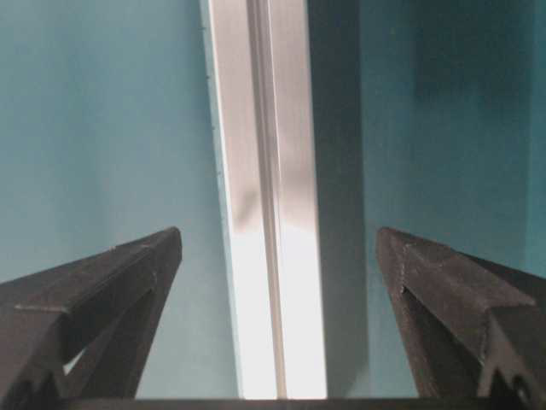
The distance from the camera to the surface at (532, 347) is 3.0 inches.
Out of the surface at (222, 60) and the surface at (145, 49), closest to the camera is the surface at (222, 60).
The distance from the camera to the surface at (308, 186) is 6.8 inches.
